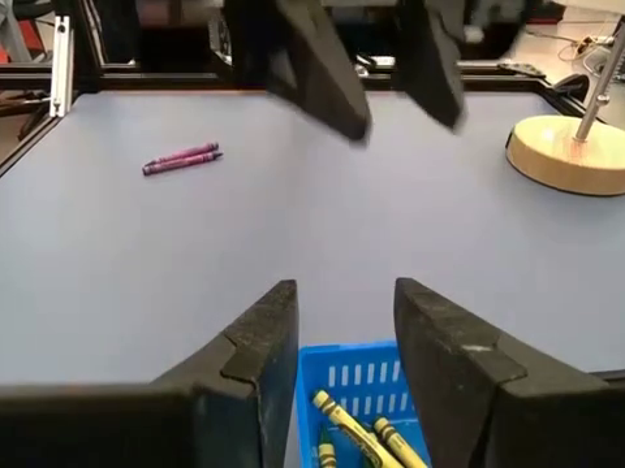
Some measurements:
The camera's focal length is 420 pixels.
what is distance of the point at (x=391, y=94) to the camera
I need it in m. 0.670 metres.
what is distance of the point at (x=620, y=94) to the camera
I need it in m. 3.090 metres.
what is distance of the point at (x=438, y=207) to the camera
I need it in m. 0.425 metres.
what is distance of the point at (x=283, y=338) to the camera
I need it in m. 0.077 metres.
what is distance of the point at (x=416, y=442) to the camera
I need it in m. 0.237 metres.
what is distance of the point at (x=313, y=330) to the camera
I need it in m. 0.301 metres.
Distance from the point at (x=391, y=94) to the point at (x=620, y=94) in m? 3.312 metres.
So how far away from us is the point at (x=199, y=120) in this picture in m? 0.583 metres.
